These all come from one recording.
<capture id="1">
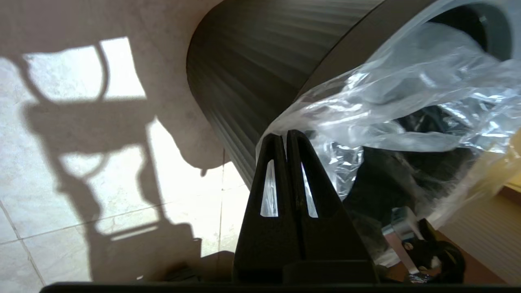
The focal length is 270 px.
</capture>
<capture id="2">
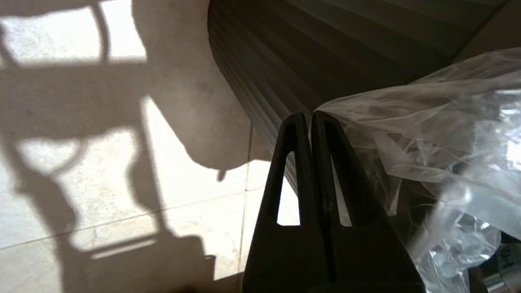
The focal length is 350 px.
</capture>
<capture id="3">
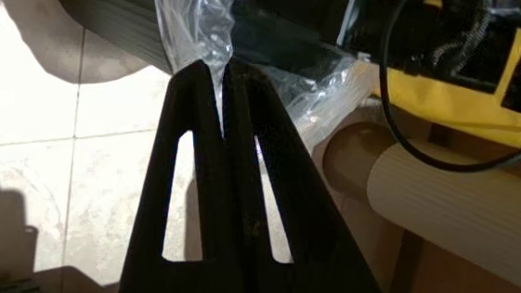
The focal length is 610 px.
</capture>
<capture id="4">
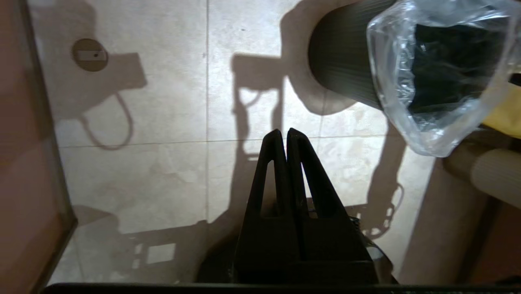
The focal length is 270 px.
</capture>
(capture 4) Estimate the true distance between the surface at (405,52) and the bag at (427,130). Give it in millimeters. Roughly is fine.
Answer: 141
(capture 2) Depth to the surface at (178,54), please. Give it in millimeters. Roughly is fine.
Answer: 338
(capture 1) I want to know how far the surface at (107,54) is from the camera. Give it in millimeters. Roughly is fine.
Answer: 321
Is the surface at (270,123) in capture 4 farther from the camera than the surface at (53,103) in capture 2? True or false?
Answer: true
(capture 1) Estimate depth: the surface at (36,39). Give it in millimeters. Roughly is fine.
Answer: 285
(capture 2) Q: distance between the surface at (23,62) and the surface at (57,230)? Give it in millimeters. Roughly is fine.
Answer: 195
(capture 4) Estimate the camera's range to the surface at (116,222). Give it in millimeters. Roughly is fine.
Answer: 641
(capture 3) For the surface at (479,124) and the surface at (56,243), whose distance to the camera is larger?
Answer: surface at (479,124)
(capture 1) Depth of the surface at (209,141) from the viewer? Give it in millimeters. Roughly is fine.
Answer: 449
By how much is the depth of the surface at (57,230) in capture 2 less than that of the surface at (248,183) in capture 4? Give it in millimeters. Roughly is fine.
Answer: 323
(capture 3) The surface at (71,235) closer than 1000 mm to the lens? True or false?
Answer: true
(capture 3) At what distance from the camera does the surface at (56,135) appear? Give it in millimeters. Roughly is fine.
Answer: 729
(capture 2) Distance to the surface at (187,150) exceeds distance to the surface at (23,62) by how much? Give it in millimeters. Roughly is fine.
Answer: 116
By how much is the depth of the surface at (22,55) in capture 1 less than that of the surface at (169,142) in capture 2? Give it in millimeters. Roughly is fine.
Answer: 102
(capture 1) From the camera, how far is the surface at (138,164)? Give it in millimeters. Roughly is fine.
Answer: 409
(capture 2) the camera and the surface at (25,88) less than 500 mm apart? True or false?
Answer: true
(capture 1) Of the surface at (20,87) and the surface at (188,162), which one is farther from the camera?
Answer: surface at (188,162)
